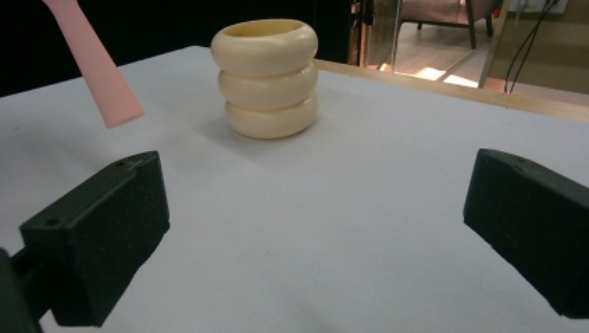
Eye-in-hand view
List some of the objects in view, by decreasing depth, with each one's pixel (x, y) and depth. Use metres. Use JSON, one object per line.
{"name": "cream ribbed cup", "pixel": [268, 77], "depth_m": 0.272}
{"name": "pink plastic utensil", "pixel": [117, 104], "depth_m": 0.218}

